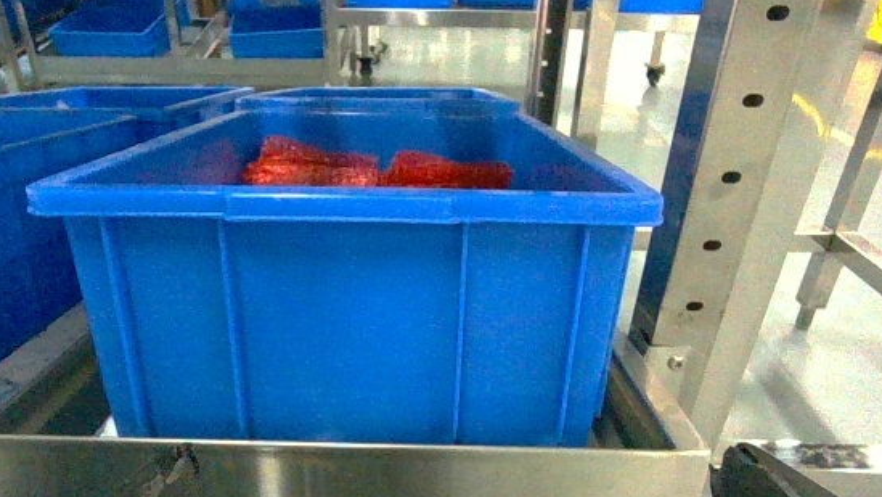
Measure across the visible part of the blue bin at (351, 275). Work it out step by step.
True size: about 31.5 cm
Edges: (79, 271), (624, 280)
Apparent size = sqrt((624 - 79)^2 + (280 - 271)^2) = 545 px
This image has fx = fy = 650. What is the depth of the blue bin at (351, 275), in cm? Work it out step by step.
Depth = focal length * true size / apparent size = 650 * 31.5 / 545 = 37.6 cm
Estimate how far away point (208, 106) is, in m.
0.93
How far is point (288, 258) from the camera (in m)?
0.36
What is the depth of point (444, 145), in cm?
79.8
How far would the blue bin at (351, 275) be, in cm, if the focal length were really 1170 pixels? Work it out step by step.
Depth = focal length * true size / apparent size = 1170 * 31.5 / 545 = 67.6 cm
